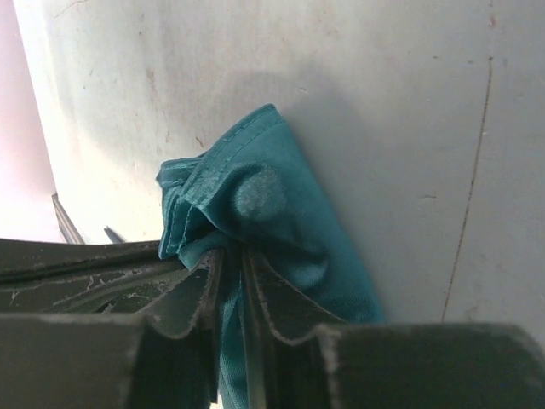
**How far is the fingertip position from the fabric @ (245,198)? I need it in cm. Roughly is fine.**
4cm

